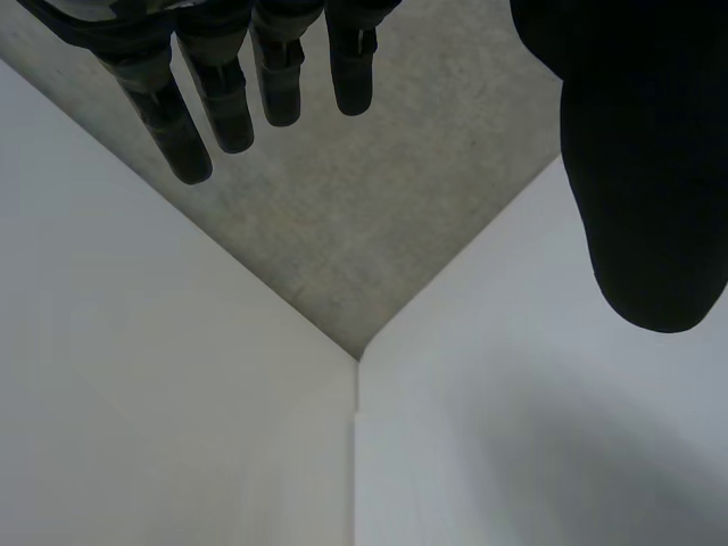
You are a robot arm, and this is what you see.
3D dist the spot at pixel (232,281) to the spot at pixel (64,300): 9.7 inches
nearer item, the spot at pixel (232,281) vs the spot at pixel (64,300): the spot at pixel (64,300)
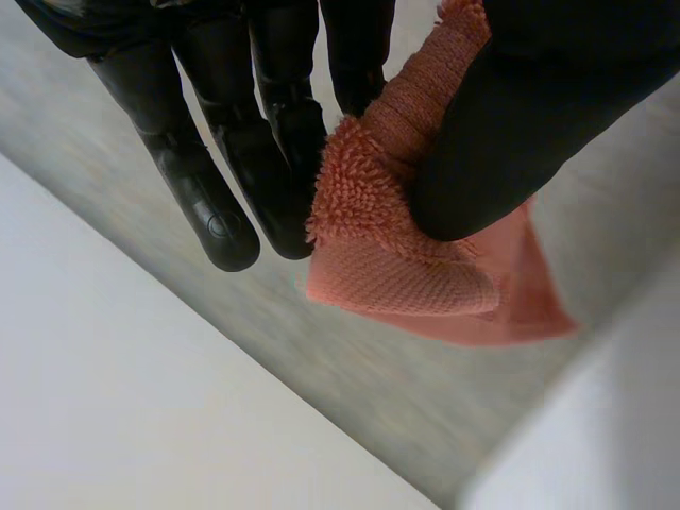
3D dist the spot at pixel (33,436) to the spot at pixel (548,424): 20.9 inches
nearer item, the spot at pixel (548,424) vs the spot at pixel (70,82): the spot at pixel (548,424)
